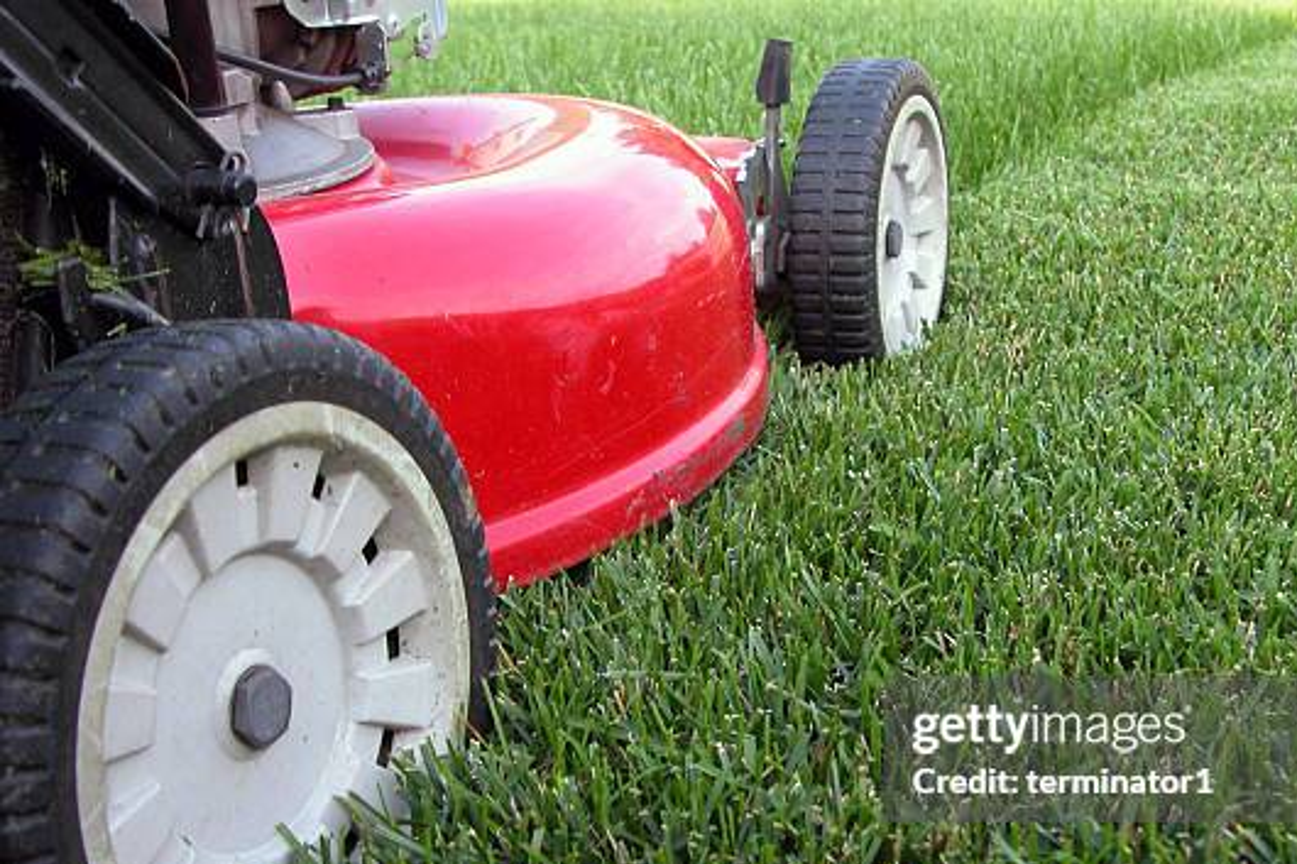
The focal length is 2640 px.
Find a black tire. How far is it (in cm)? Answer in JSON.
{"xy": [845, 206], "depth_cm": 168.4}
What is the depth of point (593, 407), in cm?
133.0
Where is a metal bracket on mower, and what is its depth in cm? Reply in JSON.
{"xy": [769, 172], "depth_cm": 171.1}
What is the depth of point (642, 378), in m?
1.370
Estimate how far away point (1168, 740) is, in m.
1.165
